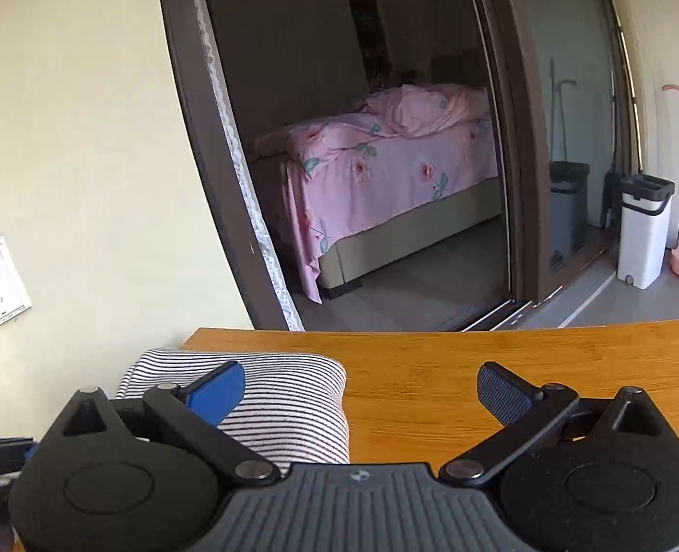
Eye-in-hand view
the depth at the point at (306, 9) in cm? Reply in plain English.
The point at (306, 9) lies at roughly 180.1 cm from the camera.
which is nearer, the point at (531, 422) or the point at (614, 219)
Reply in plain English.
In the comparison between the point at (531, 422) and the point at (614, 219), the closer to the camera is the point at (531, 422).
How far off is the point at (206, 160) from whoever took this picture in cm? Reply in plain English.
From the look of it, the point at (206, 160) is 42.8 cm from the camera.
